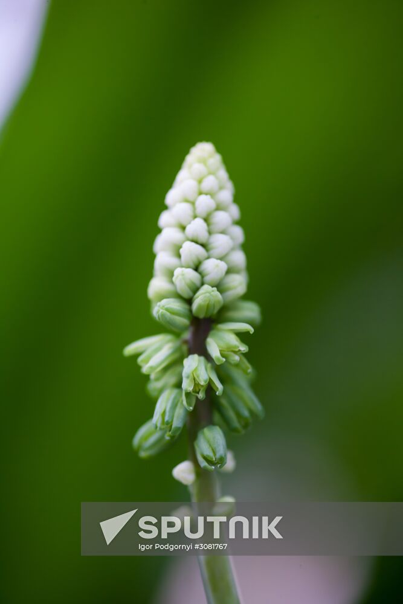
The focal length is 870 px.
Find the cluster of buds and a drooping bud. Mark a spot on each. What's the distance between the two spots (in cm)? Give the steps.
Cluster of buds: pixel (189, 302), depth ≈ 13.8 cm
Drooping bud: pixel (195, 375), depth ≈ 13.0 cm
Offset in the image plane ≈ 1.1 cm
Depth offset = 13.8 - 13.0 = 0.8 cm
Distance = sqrt(offset in the image plane^2 + depth offset^2) = sqrt(1.1^2 + 0.8^2) = 1.4 cm
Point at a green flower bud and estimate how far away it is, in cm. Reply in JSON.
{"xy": [145, 343], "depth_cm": 14.3}
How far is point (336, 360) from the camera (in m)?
0.199
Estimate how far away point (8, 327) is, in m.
0.184
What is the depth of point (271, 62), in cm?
19.3
